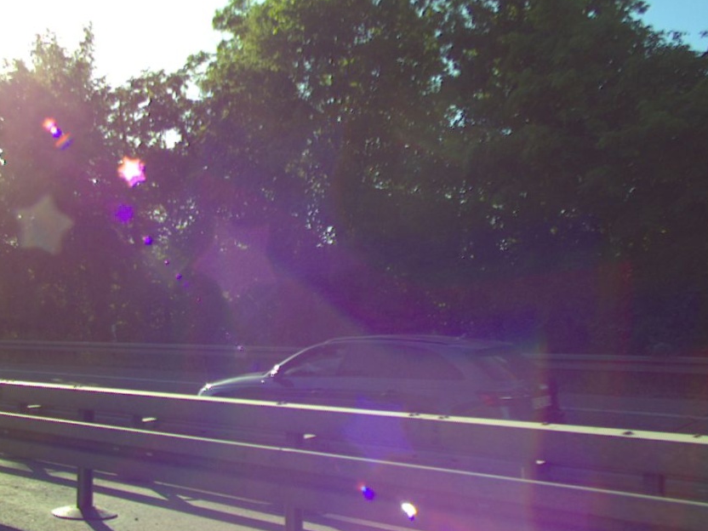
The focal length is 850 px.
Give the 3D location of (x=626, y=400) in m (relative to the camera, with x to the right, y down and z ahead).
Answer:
(2.40, 1.19, 8.15)

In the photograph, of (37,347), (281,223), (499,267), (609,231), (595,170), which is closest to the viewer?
(595,170)

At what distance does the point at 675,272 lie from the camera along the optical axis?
1956cm

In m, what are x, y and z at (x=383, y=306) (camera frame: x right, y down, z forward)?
(0.77, 1.15, 24.65)

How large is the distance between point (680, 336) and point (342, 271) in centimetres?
911

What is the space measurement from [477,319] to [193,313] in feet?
32.3

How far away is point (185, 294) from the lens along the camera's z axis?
93.7 feet

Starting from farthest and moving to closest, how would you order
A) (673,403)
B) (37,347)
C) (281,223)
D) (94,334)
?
(94,334) > (37,347) > (281,223) > (673,403)

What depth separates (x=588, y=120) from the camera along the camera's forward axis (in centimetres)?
1926

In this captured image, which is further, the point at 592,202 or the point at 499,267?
the point at 499,267

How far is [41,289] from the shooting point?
31.0 metres

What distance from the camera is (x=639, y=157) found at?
18.7 m

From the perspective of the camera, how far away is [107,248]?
3171 centimetres

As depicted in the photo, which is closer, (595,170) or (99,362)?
(595,170)

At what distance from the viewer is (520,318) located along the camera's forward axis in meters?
22.0

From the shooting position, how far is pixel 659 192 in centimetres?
1946

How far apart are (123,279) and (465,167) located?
1657cm

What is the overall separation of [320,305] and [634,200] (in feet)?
32.6

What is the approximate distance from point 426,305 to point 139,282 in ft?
39.1

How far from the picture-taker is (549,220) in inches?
872

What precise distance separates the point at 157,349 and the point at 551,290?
45.6 feet

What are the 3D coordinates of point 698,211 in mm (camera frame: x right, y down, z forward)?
(7197, -1085, 19842)

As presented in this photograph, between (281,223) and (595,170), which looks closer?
(595,170)
